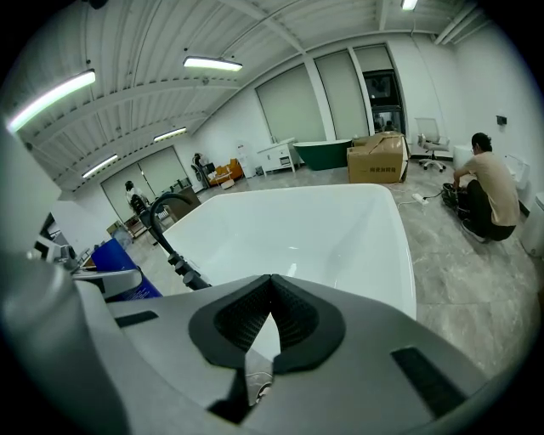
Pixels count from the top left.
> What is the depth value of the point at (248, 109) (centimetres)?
312.5 cm.
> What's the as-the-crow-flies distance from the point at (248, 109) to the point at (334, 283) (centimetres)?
444.7 cm.
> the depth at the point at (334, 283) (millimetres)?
627 mm.
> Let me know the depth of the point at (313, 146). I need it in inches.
92.3 in.
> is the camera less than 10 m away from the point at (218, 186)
Yes.
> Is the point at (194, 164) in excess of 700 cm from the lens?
No.
